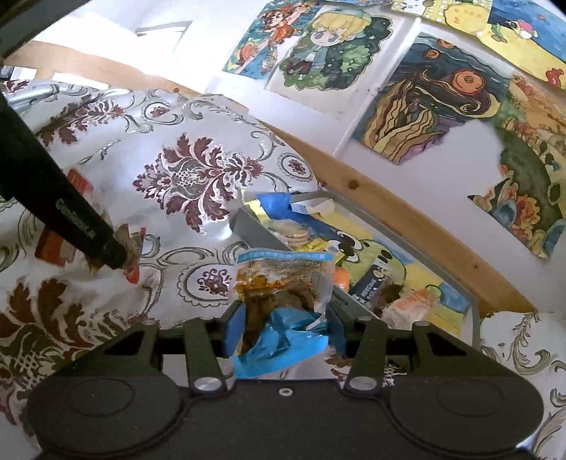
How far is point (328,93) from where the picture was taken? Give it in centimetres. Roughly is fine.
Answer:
58 centimetres.
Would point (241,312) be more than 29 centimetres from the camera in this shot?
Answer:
Nope.
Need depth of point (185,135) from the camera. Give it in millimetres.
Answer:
369 millimetres.
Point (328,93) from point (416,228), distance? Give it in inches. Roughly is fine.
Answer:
15 inches.
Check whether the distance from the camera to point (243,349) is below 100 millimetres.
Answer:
Nope.
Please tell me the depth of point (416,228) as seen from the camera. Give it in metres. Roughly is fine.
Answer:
0.44 metres.
